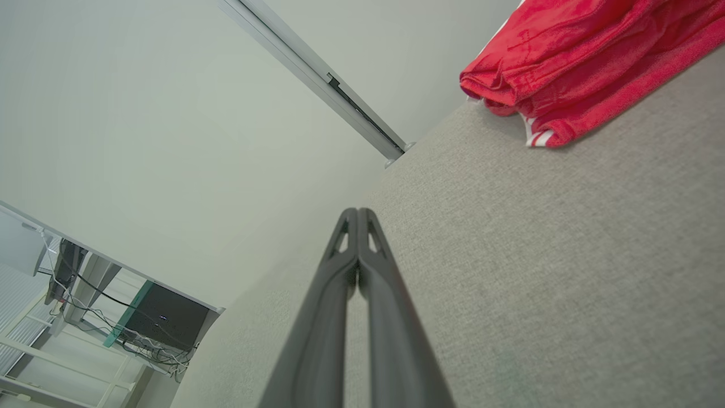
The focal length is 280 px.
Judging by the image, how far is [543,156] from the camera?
21.8 cm

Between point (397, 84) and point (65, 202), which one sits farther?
point (65, 202)

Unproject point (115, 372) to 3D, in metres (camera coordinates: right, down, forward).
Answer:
(-2.137, 1.500, 2.278)

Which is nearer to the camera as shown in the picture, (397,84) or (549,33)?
(549,33)

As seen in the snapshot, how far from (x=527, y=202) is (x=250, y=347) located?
0.407m

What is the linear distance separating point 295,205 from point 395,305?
2.661ft

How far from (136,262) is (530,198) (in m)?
1.285

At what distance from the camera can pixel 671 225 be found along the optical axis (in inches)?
5.25

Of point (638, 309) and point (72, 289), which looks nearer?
point (638, 309)

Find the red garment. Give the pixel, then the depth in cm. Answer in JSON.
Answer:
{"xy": [577, 62], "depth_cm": 18.4}

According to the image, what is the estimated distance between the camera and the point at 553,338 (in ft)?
0.473

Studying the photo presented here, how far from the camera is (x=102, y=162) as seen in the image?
76.6 cm

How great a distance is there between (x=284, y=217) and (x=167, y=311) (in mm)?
1657

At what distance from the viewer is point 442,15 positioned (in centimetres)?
55.3

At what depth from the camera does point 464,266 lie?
21.0 cm

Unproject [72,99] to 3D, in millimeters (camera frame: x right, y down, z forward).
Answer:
(-729, -252, 661)

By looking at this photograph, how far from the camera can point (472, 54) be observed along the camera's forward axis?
0.594m

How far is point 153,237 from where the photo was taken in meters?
0.935

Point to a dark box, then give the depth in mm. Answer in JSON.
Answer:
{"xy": [164, 317], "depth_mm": 1837}
